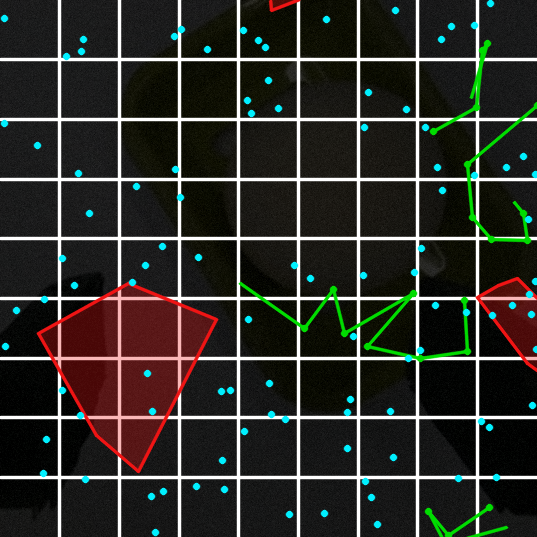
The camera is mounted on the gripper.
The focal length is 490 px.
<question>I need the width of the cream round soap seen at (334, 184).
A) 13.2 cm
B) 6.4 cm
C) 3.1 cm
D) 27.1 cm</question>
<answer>B</answer>
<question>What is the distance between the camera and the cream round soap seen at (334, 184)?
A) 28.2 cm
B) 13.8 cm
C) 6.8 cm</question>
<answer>B</answer>
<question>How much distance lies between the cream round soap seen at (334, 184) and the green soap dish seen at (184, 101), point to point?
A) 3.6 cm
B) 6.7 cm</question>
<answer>B</answer>
